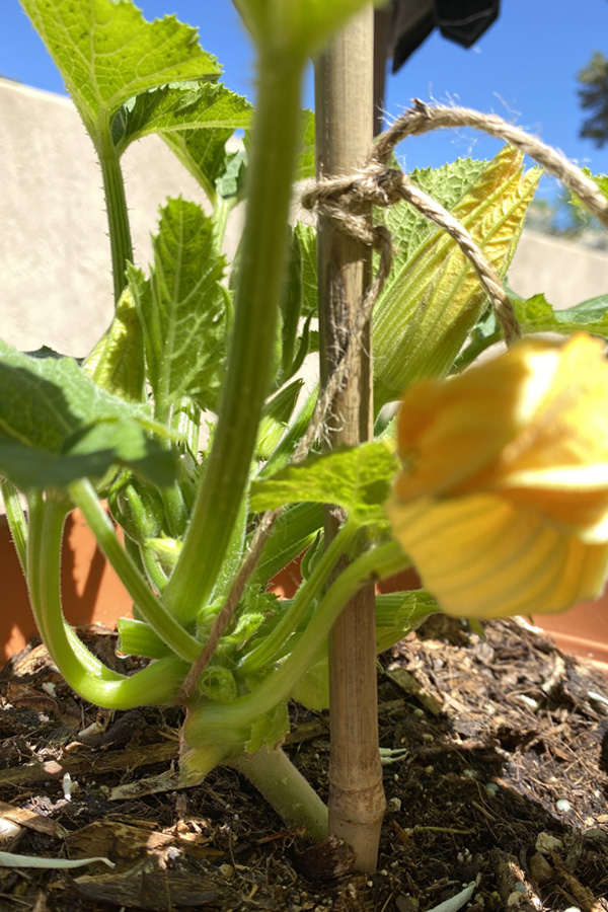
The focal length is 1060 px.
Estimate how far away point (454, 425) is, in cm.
27.8
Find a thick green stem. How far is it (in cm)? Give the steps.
Location: (246, 344)
Edges: (190, 619), (291, 68)
Apparent size = sqrt((291 - 190)**2 + (619 - 68)**2) = 560 px
Physical size ~ 15.1 cm
Depth = focal length * physical size / apparent size = 1060 * 15.1 / 560 = 28.6 cm
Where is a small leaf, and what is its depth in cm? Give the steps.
Location: (182, 309)
Edges: (168, 410), (180, 200)
Apparent size = sqrt((180 - 168)**2 + (410 - 200)**2) = 210 px
Physical size ~ 8.3 cm
Depth = focal length * physical size / apparent size = 1060 * 8.3 / 210 = 41.9 cm
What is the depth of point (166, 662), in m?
0.40
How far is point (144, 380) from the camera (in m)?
0.43
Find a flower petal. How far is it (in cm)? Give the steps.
Location: (471, 420)
Edges: (398, 480), (556, 347)
Apparent size = sqrt((556 - 398)**2 + (480 - 347)**2) = 207 px
Physical size ~ 5.4 cm
Depth = focal length * physical size / apparent size = 1060 * 5.4 / 207 = 27.7 cm
